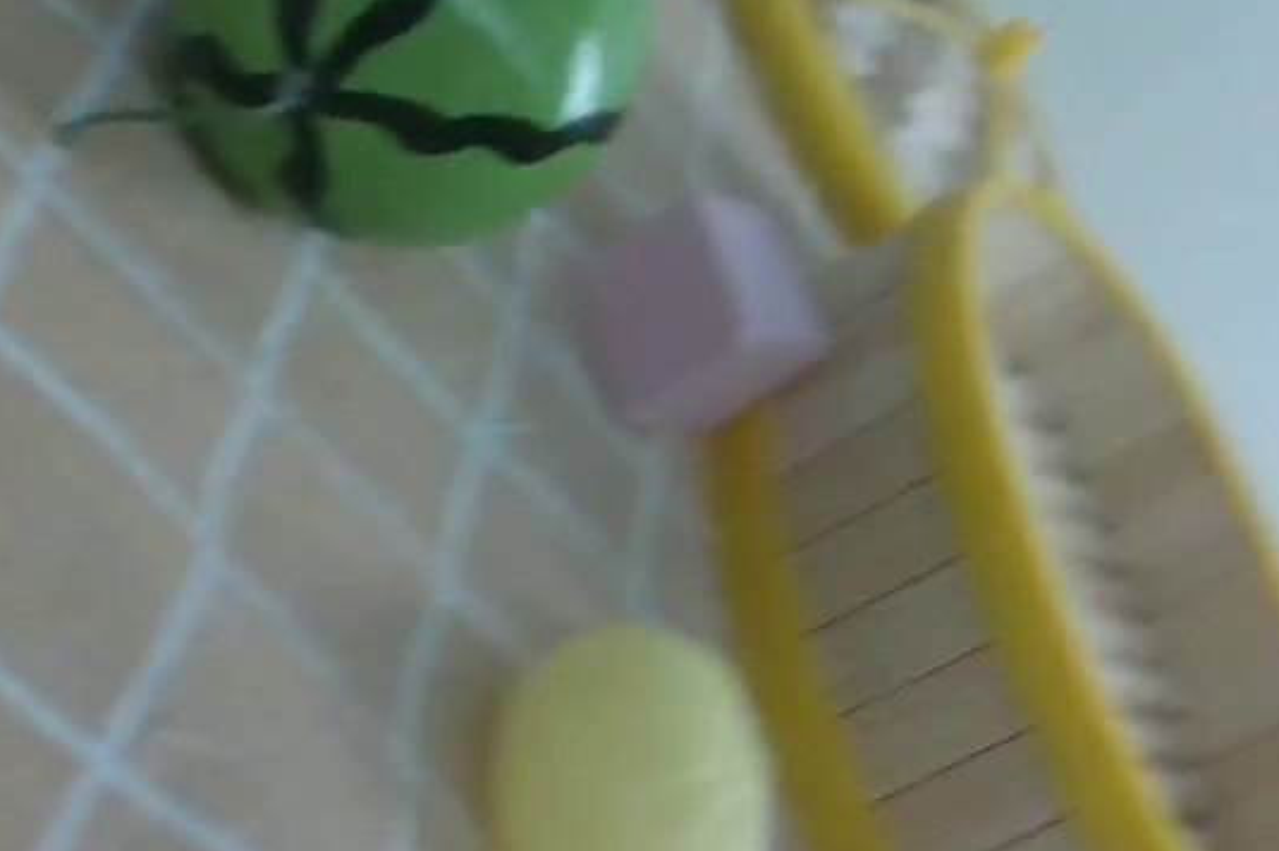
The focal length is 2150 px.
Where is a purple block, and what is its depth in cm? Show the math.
Location: (708, 331)
Opposite edges: (641, 226), (744, 407)
Span in pixels = sqrt((744 - 641)**2 + (407 - 226)**2) = 208 px
Actual span ~ 4.3 cm
Depth = focal length * actual span / span in pixels = 2150 * 4.3 / 208 = 44.4 cm
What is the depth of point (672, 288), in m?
0.437
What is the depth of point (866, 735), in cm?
42.7
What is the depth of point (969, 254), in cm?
46.5
